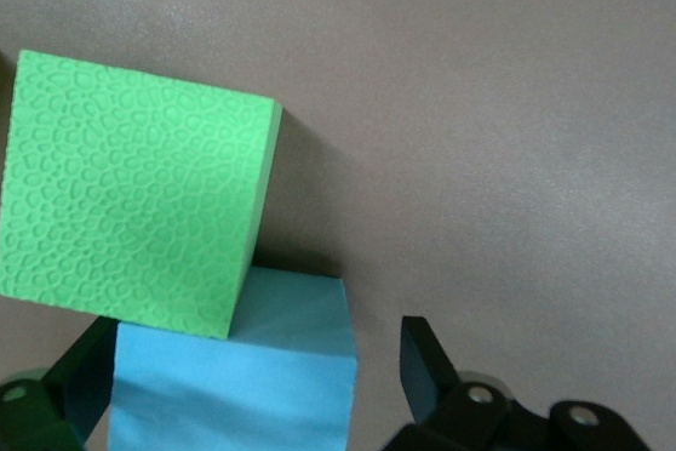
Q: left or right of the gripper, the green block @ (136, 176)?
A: Easy: left.
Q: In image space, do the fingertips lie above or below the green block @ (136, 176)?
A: The fingertips appear below the green block @ (136, 176) in the image.
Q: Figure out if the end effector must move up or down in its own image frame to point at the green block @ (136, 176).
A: Go up.
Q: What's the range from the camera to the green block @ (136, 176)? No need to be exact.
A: Approximately 11 cm.
